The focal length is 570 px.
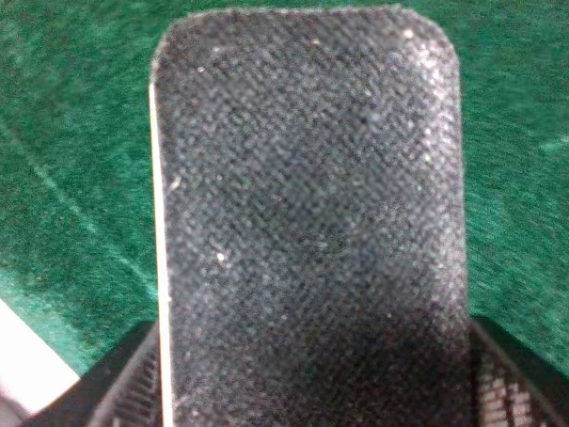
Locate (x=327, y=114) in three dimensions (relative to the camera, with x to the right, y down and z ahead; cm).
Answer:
(0.7, -1.6, 9.2)

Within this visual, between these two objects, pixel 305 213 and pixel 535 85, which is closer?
pixel 305 213

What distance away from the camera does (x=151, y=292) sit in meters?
0.271

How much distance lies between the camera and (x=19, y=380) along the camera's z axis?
29.1 centimetres

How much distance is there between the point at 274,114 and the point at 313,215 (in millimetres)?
17

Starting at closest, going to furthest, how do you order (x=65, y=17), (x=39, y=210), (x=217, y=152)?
(x=217, y=152)
(x=65, y=17)
(x=39, y=210)

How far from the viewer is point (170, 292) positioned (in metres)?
0.092

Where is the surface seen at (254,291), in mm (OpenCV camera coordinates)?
(-5, 13, 92)

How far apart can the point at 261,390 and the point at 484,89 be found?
0.645 feet

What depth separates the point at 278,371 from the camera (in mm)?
93

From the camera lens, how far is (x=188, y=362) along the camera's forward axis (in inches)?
3.65

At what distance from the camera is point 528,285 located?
27.2 centimetres

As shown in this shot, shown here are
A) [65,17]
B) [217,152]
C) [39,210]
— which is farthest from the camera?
[39,210]

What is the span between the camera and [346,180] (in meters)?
0.092

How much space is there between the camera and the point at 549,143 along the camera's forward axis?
254 mm

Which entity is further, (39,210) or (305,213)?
(39,210)

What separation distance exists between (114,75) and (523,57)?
0.568 feet

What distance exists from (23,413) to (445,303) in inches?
10.72

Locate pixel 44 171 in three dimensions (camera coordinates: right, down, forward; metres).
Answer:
(-0.105, -0.018, 0.255)

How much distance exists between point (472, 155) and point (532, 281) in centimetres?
6.9

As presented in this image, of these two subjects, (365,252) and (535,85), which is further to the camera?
(535,85)

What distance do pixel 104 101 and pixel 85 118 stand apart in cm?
1.2

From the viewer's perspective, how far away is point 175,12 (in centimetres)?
23.7
